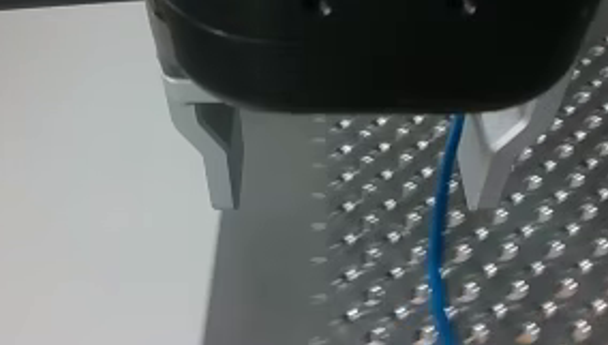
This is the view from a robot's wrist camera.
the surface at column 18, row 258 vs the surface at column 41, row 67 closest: surface at column 18, row 258
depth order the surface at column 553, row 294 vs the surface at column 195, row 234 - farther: surface at column 195, row 234
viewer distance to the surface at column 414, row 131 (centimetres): 34.9
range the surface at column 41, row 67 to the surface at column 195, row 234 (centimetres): 21.6
